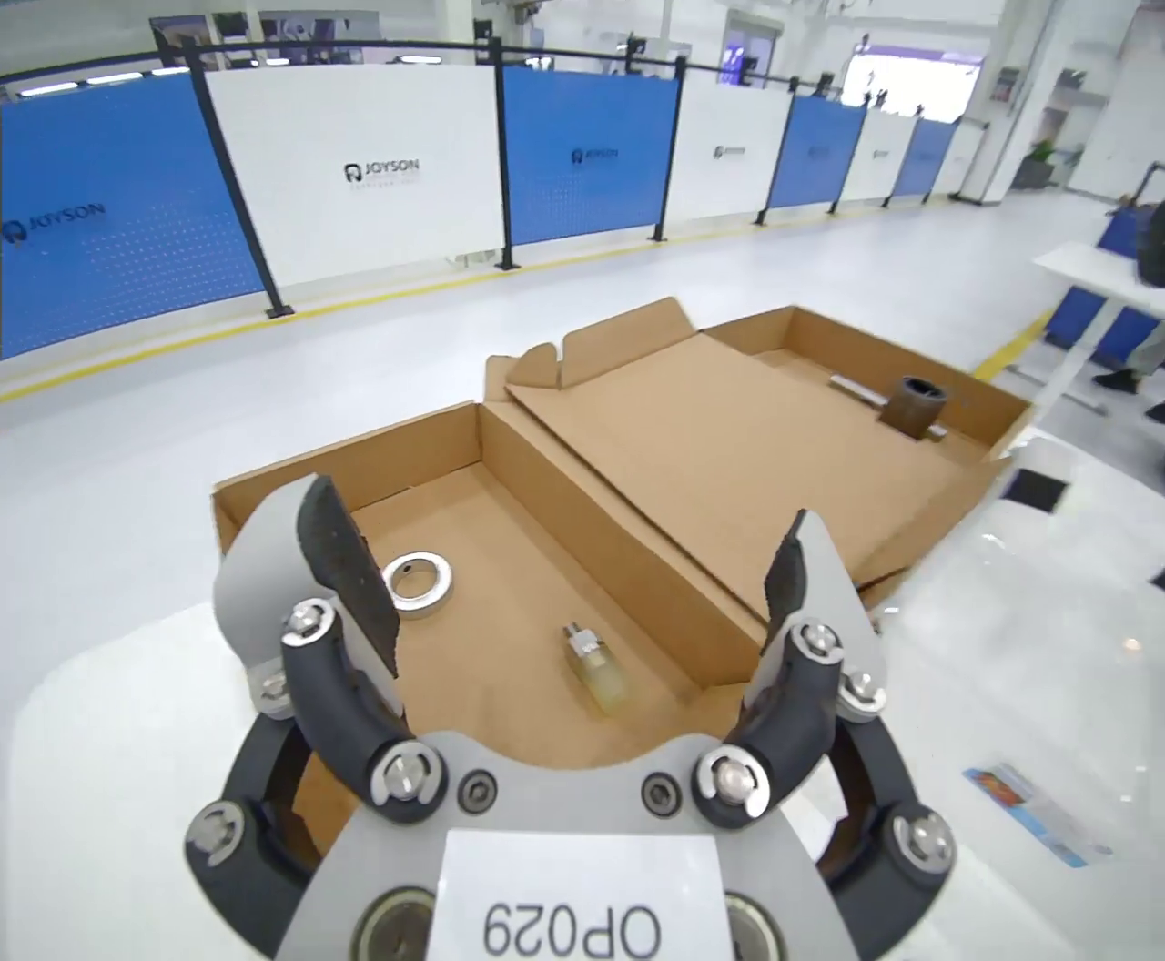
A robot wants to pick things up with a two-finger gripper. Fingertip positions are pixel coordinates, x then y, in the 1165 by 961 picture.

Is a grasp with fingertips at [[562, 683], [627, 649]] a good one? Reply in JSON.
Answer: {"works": true}

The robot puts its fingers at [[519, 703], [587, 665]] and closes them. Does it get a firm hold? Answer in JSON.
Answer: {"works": false, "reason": "finger_hits_object"}

